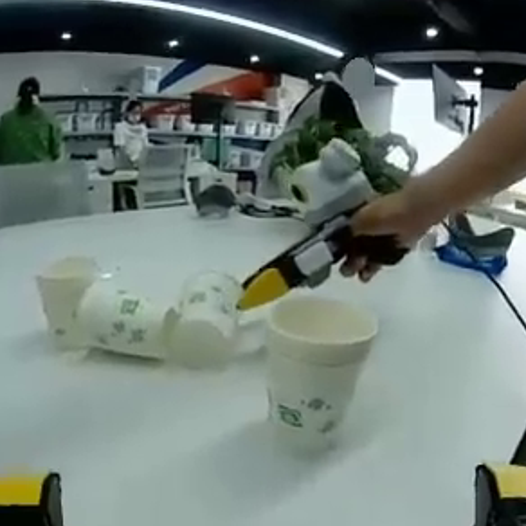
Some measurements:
I need the width of the white paper cup near (x=121, y=323). Give it in m. Answer in JSON. -> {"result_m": 0.056}
